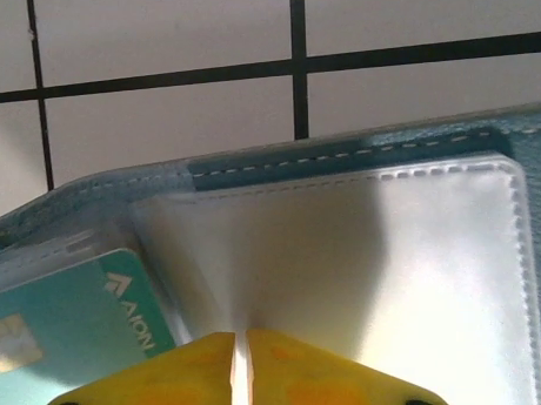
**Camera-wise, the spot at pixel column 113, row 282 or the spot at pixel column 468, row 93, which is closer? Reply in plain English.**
Depth-wise, of the spot at pixel column 113, row 282 and the spot at pixel column 468, row 93, the nearer is the spot at pixel column 113, row 282.

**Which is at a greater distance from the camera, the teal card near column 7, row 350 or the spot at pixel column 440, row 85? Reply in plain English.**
Comparing the teal card near column 7, row 350 with the spot at pixel column 440, row 85, the object at greater depth is the spot at pixel column 440, row 85.

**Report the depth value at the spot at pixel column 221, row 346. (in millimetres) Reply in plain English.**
Looking through the camera, the spot at pixel column 221, row 346 is about 82 millimeters away.

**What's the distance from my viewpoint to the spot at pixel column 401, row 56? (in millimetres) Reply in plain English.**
Relative to the camera, the spot at pixel column 401, row 56 sits at a depth of 106 millimeters.

